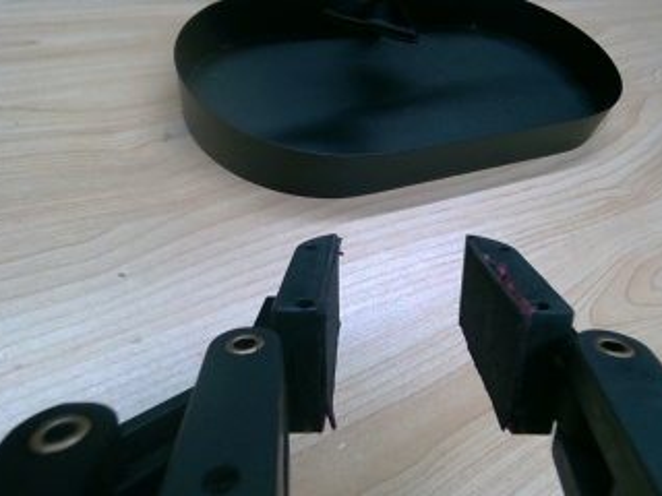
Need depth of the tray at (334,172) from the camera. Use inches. 8.4
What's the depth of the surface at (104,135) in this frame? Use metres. 0.234
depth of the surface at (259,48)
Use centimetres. 29.8
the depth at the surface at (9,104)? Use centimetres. 23.8
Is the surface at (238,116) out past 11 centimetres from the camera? yes
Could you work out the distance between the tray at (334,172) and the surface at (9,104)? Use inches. 6.7
